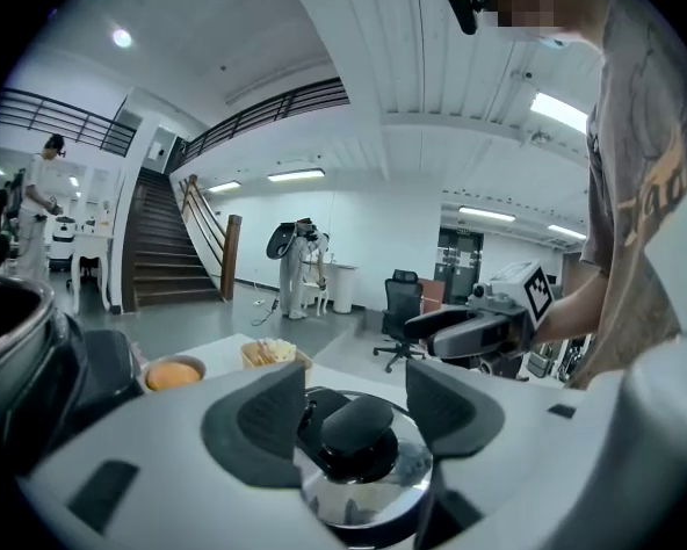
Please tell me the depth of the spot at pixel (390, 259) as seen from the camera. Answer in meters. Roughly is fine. about 2.9 m
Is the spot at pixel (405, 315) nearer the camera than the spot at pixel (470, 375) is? no
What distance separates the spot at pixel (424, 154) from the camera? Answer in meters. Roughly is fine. about 2.2 m
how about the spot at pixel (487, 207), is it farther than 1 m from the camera yes
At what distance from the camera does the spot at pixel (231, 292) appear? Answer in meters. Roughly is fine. about 2.5 m
